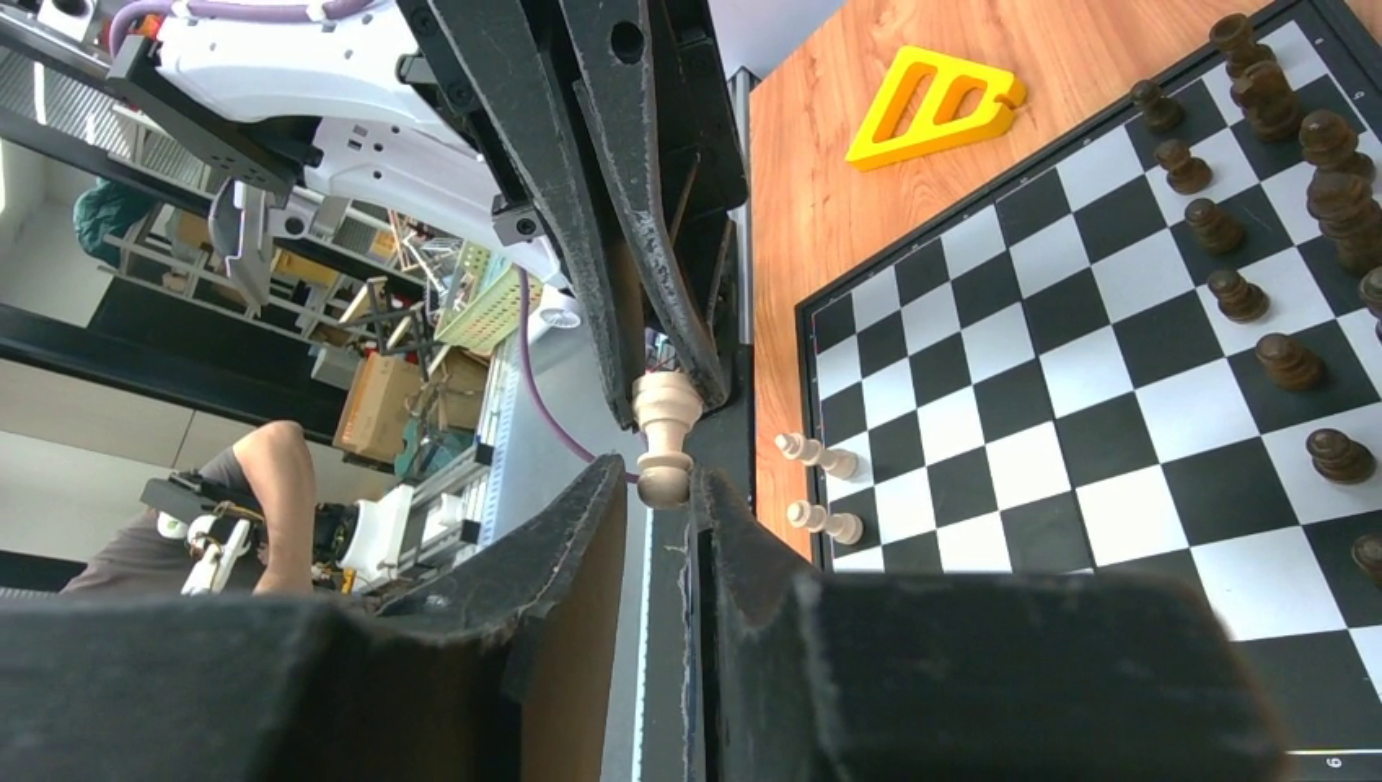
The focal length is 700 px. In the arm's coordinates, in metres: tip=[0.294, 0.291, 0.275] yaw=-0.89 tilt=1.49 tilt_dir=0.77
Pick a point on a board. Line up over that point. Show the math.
Board: at (1053, 406)
Where the gripper would land: (1115, 642)
Error right in the image ≈ 0.006 m (measured in the arm's xy plane; from this camera angle, the point appears left of the landing spot)
Error up in the image ≈ 0.109 m
Image right, in the arm's axes = (cos(yaw), sin(yaw)) = (cos(-0.89), sin(-0.89)) = (0.629, -0.777)
Image up, in the arm's axes = (-sin(yaw), cos(yaw)) = (0.777, 0.629)
Move = error right × image right + error up × image up = 0.006 × (0.629, -0.777) + 0.109 × (0.777, 0.629) = (0.088, 0.064) m
Target = tip + move = (0.294, 0.291) + (0.088, 0.064) = (0.382, 0.355) m
Length of the move = √(0.088² + 0.064²) = 0.109 m
Lined up before the move (within 0.02 m)? 0.109 ≥ 0.02, so no
